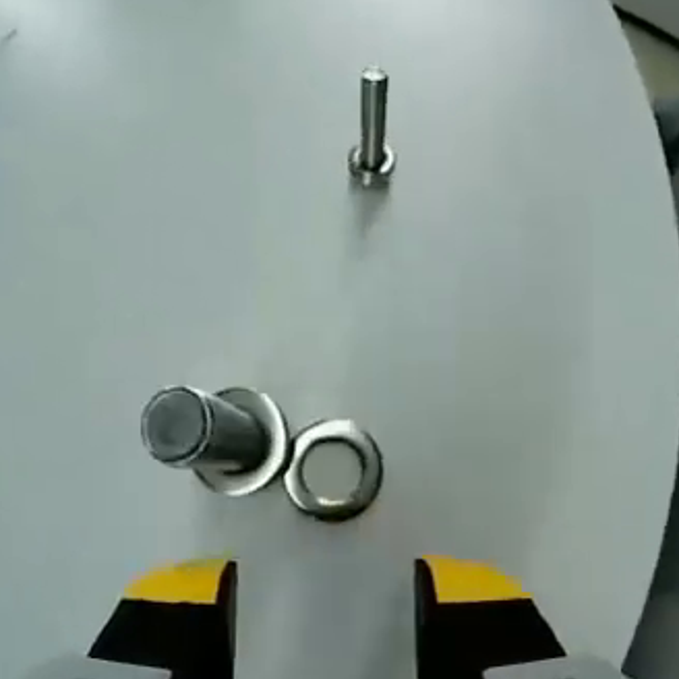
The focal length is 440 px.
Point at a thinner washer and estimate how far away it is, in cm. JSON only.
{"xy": [338, 431], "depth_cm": 15.7}
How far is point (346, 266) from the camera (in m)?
0.173
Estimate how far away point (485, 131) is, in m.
0.186
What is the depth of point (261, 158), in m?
0.190
